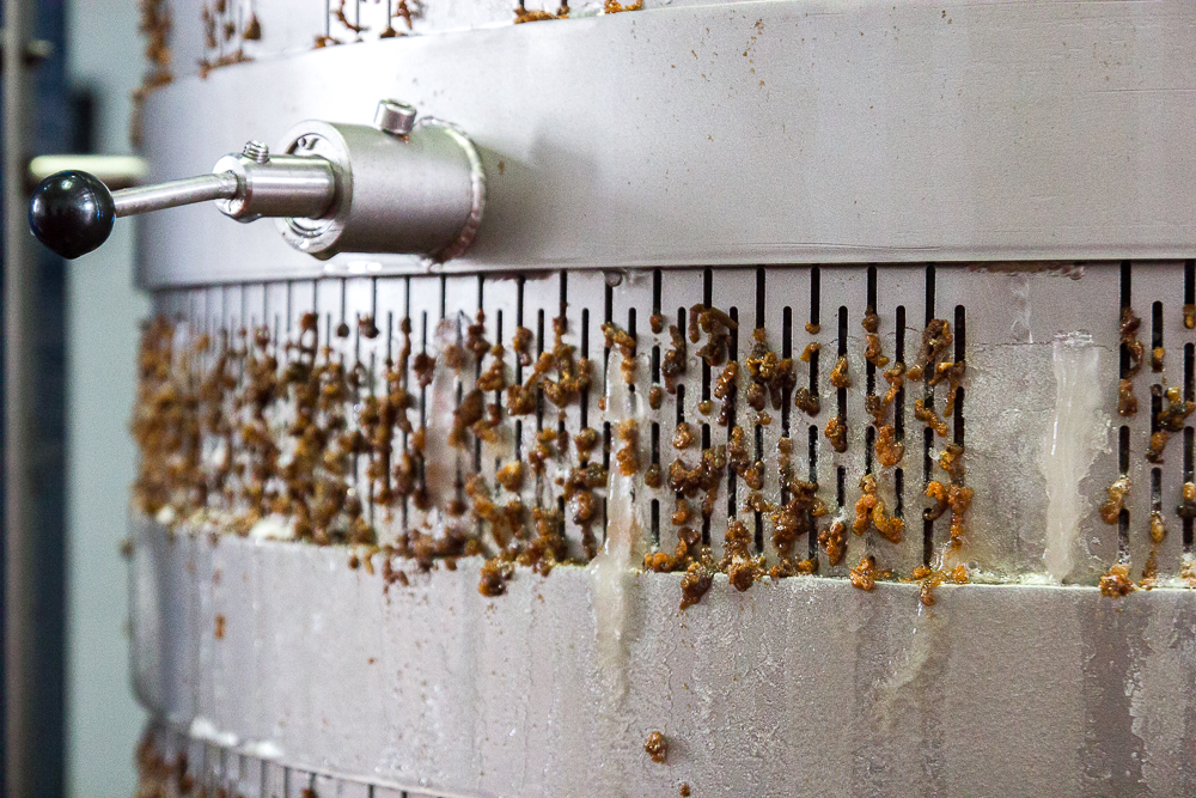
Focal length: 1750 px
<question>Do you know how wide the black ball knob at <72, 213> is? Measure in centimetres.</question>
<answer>approx. 2.9 cm</answer>
